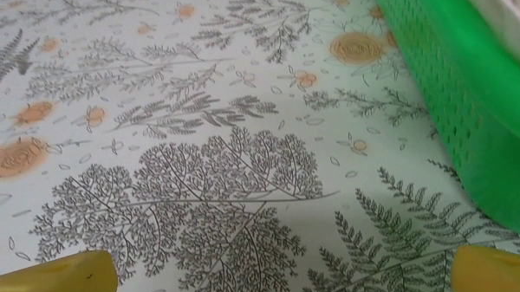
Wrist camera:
What planar nudge makes the fingers point straight at the green basket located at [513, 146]? 7.6 cm to the right, then 2.2 cm up.
How far does the hand need to go straight ahead to be even with the green basket? About 2.9 cm.
